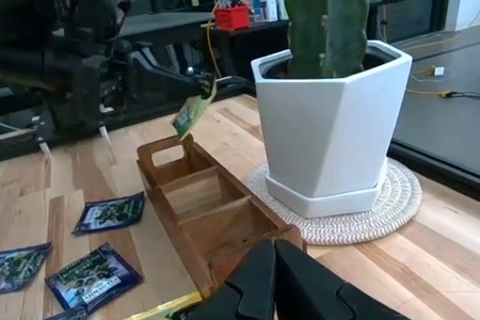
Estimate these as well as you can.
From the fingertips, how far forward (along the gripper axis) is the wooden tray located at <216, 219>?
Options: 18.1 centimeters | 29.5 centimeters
18.1 centimeters
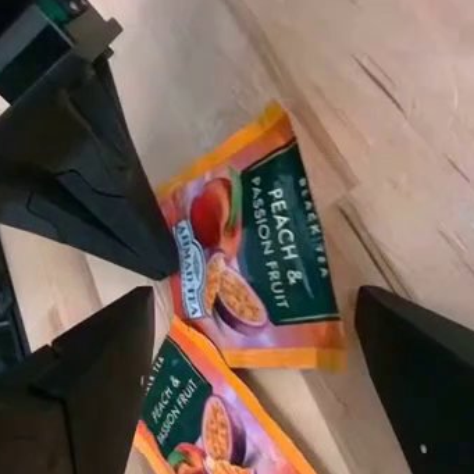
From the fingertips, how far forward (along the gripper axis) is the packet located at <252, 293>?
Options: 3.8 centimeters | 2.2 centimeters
2.2 centimeters
